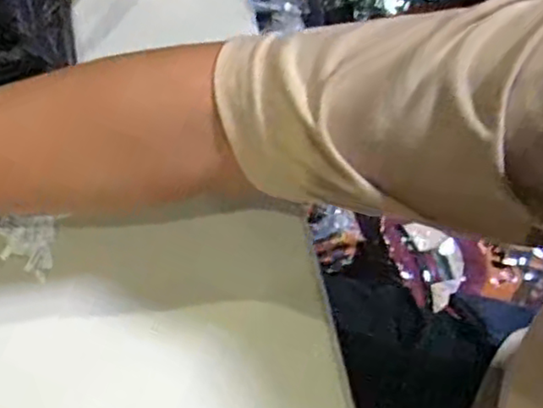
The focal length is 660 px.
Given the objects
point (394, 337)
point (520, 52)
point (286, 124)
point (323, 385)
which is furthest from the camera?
point (394, 337)

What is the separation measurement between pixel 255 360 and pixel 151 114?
190mm

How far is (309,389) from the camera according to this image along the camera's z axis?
1.435 ft

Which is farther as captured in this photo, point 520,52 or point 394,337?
point 394,337

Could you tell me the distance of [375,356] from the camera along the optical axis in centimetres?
61.1

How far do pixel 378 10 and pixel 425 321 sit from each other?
560mm

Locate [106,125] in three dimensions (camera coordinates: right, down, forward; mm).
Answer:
(-87, -41, 342)

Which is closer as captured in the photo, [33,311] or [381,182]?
[381,182]

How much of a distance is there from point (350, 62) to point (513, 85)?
0.07m

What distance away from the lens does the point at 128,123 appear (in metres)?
0.34

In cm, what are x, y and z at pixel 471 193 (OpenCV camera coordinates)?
(9.1, -0.5, 31.7)

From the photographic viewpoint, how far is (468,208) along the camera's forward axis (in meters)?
0.32

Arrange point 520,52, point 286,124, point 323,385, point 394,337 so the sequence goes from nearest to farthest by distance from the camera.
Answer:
point 520,52, point 286,124, point 323,385, point 394,337

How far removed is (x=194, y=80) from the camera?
0.34 metres

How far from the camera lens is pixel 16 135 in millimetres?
343

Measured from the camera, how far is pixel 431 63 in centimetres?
29.2

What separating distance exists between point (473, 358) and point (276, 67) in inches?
15.19

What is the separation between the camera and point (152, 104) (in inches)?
13.38

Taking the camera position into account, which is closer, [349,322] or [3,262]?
[3,262]

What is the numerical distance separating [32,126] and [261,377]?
0.22 meters

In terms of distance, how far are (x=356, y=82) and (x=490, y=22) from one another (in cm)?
6.1

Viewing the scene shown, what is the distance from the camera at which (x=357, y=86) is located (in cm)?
29.8

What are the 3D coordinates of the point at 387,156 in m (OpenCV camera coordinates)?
(0.052, -0.022, 0.308)
